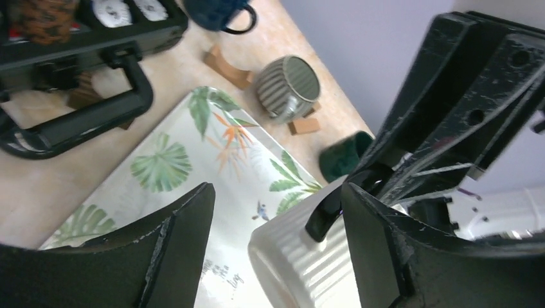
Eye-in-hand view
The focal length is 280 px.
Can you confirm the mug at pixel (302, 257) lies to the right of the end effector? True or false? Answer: true
